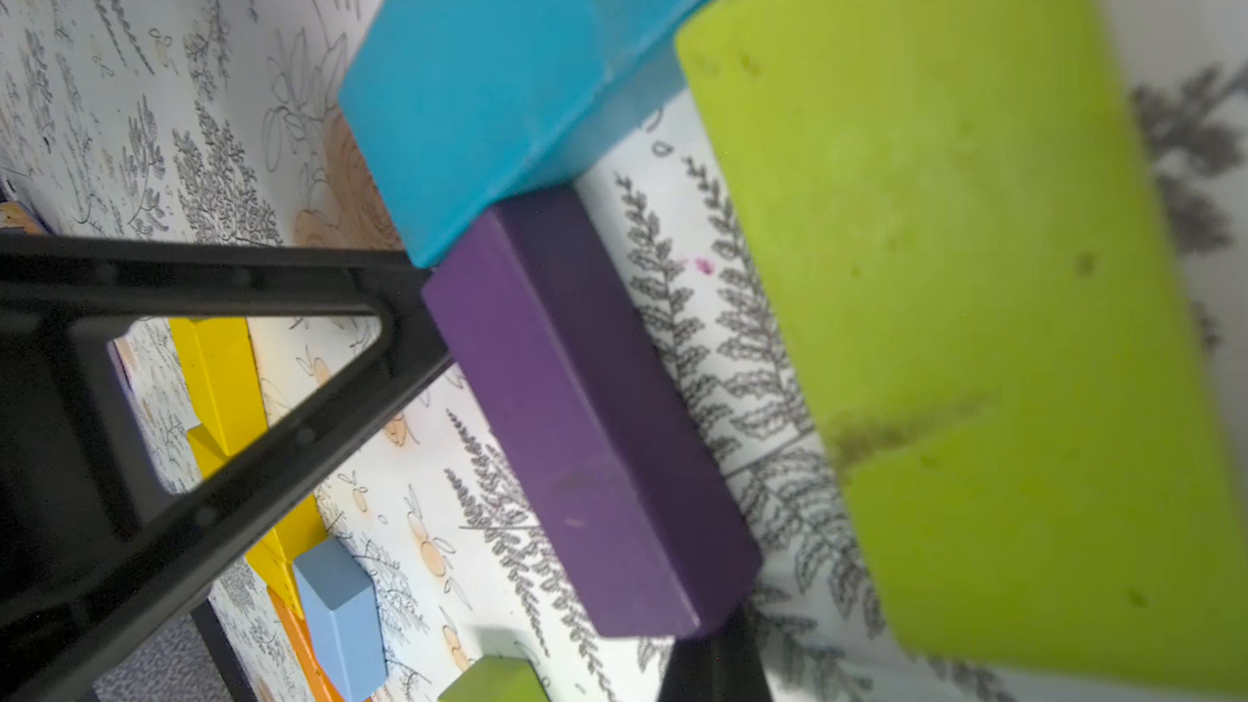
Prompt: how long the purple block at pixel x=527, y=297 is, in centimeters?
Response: 6.1 centimeters.

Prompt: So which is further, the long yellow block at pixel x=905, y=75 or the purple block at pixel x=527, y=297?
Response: The purple block.

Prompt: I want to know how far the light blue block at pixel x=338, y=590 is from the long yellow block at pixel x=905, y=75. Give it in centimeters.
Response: 24.5 centimeters.

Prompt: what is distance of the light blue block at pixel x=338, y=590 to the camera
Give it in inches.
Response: 8.1 inches.

